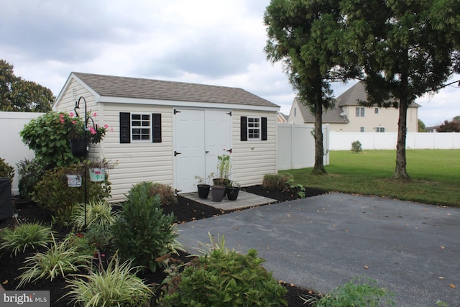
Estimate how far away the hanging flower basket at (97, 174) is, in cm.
513.3
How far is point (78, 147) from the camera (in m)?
5.230
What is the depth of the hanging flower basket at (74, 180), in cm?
521.9
